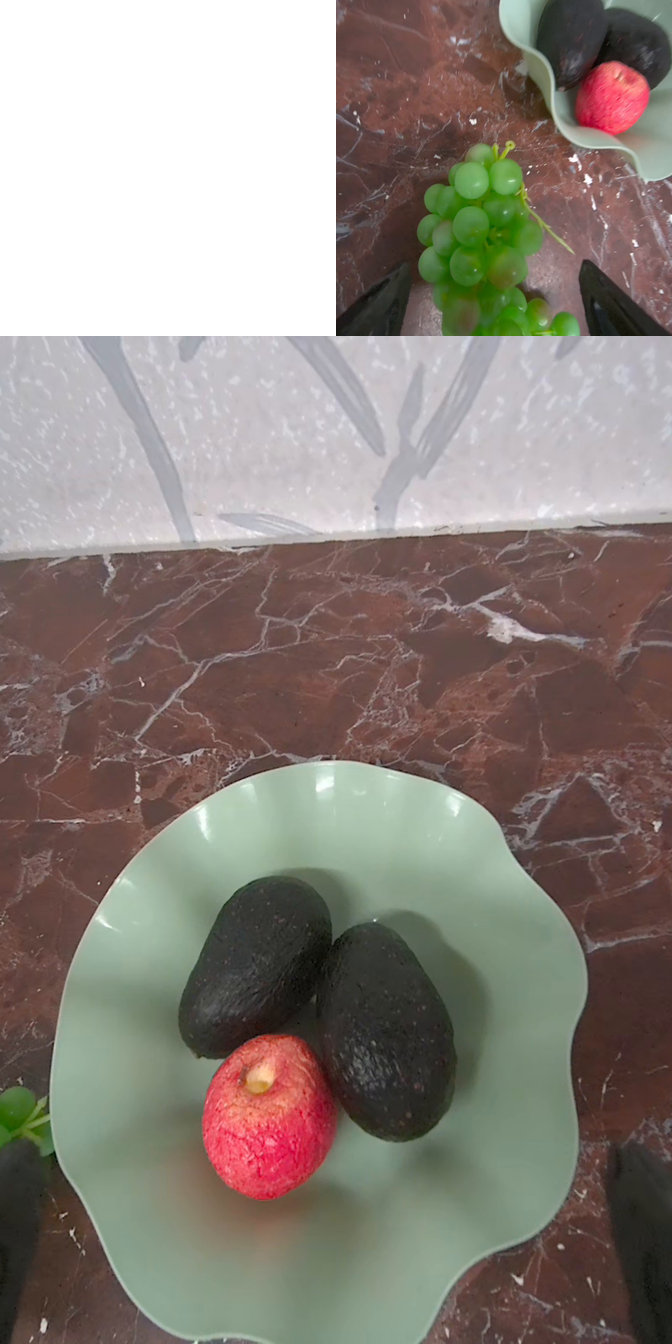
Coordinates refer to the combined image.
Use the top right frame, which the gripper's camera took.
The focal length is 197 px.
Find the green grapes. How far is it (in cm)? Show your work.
Pixel: (478, 222)
Opposite edges: (454, 218), (486, 233)
Size in the image = sqrt((486 - 454)^2 + (233 - 218)^2) = 35 px
True size ≈ 1.8 cm
Depth = focal length * true size / size in the image = 197 * 1.8 / 35 = 10.1 cm
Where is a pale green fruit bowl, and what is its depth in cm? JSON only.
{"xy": [669, 130], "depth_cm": 19.0}
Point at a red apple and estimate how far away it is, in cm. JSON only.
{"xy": [612, 97], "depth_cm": 15.9}
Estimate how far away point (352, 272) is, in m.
0.13
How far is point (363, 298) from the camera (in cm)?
7.0
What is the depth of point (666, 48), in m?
0.18
